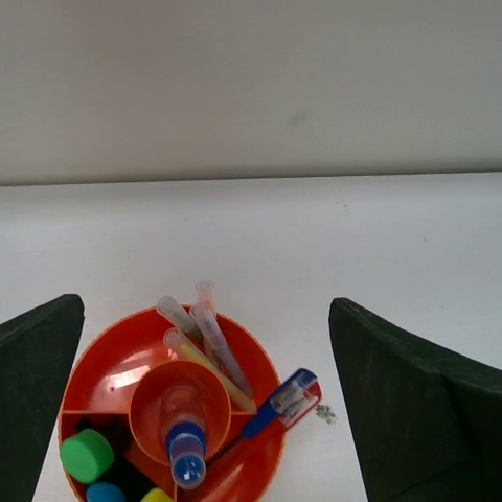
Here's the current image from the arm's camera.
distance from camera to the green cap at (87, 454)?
21.6 cm
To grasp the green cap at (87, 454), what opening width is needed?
2.7 cm
